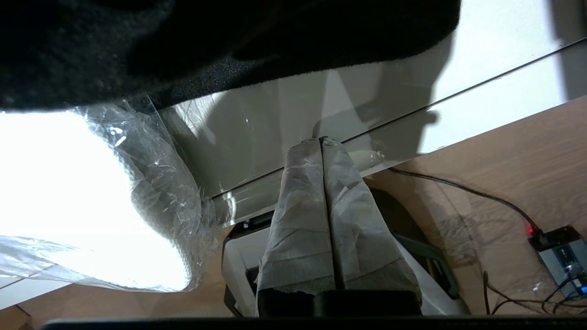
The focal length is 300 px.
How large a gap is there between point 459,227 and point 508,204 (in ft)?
0.41

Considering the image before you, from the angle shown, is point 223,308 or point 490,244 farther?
point 223,308

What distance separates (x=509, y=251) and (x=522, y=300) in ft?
0.60

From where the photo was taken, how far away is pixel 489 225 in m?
0.76

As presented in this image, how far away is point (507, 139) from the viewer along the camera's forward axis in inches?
25.86

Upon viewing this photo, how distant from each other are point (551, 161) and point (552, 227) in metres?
0.18

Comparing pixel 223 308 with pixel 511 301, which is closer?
pixel 511 301

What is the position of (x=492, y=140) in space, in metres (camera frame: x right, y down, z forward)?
(0.449, -0.058, 0.665)

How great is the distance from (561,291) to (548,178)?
1.084 feet

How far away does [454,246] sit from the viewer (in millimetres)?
803

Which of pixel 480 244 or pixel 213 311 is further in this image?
pixel 213 311

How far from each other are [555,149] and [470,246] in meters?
0.31

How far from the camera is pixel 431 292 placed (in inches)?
24.74

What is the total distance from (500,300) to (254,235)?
755 mm

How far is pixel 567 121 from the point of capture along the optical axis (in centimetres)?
61.9

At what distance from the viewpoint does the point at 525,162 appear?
66.8 centimetres

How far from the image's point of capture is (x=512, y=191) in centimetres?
70.2

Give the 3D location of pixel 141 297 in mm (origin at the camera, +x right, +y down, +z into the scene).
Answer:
(-684, 589, 1320)

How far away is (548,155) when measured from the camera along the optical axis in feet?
2.14

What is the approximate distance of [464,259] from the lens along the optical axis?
81.7cm

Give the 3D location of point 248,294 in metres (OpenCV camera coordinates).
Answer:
(-0.113, 0.319, 0.738)
